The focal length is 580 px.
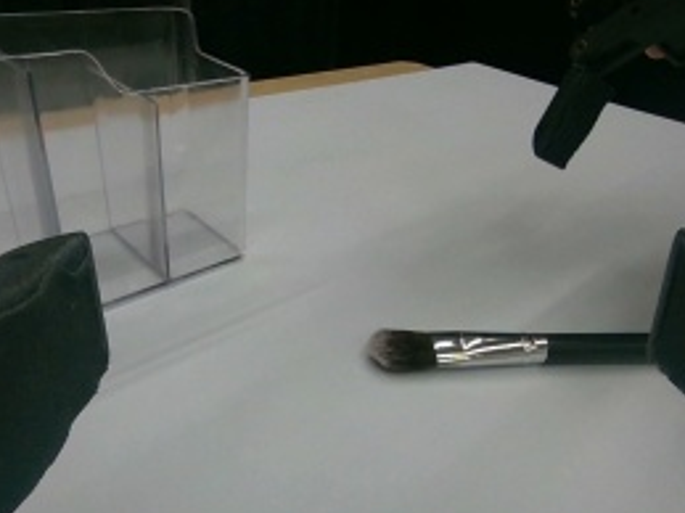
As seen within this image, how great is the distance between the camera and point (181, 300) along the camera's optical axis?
0.794 feet

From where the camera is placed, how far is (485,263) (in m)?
0.296

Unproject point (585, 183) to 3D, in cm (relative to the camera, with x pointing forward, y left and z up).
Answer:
(40.3, -17.0, 5.1)

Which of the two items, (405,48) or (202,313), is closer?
(202,313)

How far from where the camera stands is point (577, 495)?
0.575 ft

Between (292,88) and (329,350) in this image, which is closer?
(329,350)

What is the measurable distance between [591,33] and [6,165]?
22.9 centimetres

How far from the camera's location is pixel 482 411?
0.203 m

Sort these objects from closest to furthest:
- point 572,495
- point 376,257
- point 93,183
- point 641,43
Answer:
point 572,495
point 93,183
point 641,43
point 376,257

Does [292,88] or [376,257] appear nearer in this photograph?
[376,257]

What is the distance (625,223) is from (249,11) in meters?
2.301

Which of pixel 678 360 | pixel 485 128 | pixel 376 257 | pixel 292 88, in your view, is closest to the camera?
pixel 678 360

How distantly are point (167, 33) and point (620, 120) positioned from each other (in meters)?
0.456

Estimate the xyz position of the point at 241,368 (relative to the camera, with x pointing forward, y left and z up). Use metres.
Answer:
(0.210, 0.037, -0.041)

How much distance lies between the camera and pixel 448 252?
30.1 centimetres

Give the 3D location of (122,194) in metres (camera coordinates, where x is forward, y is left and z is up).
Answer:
(0.214, 0.082, 0.023)

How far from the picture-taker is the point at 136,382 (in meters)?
0.198

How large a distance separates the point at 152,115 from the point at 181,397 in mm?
100

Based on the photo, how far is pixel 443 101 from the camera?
54.8cm

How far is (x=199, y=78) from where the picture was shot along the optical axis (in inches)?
9.89

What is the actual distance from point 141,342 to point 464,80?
1.699 feet

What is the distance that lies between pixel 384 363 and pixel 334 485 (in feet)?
0.179

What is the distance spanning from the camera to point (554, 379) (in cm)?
22.2
